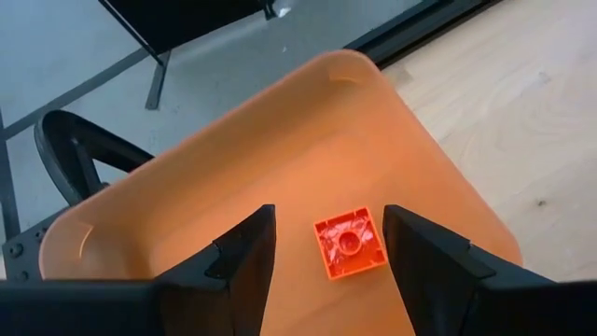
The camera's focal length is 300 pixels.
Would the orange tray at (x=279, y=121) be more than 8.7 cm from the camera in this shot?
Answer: yep
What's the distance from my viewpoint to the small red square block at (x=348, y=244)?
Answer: 17.4 cm
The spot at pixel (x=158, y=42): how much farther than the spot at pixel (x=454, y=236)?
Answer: 119.6 cm
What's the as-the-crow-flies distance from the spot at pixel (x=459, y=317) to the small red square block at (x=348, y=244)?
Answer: 11.2 cm
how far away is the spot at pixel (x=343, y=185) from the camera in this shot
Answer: 19.5 cm
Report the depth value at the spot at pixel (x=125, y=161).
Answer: 25.9 cm
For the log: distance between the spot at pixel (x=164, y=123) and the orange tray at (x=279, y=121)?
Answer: 124.6 cm
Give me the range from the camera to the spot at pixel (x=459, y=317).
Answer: 6.2 cm
